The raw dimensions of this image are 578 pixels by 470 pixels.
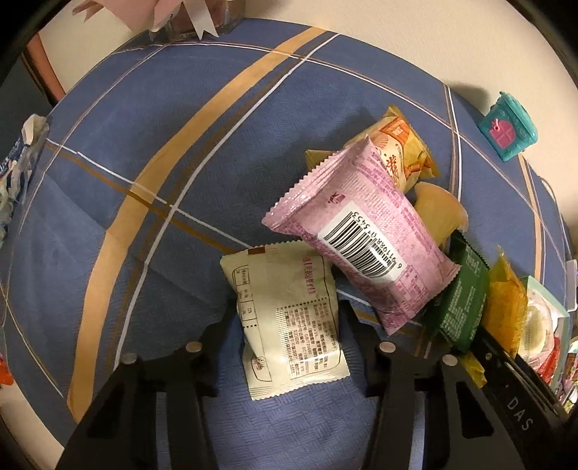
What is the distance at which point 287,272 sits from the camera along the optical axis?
11.1cm

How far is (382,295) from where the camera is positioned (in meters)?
0.10

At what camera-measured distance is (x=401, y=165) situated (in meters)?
0.12

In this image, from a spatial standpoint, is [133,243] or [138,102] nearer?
[133,243]

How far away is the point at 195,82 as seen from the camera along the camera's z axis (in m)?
0.17

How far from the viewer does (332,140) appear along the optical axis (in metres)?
0.16

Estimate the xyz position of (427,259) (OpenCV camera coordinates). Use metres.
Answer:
(0.068, 0.006, 0.093)

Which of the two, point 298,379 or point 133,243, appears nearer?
point 298,379

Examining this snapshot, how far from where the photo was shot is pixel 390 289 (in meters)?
0.10

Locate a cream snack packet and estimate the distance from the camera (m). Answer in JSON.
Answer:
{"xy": [289, 318], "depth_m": 0.104}

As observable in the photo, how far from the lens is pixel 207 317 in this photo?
11.8 centimetres

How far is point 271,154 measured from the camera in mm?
148

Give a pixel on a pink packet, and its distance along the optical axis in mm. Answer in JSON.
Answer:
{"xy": [361, 239], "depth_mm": 87}

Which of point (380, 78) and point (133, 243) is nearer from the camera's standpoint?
point (133, 243)

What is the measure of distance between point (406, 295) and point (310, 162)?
93 mm

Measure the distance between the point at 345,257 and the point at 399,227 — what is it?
0.03m

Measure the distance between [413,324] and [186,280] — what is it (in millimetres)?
150

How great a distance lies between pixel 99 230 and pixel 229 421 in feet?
0.53

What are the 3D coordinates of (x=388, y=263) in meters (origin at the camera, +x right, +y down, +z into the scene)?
(0.043, 0.007, 0.089)
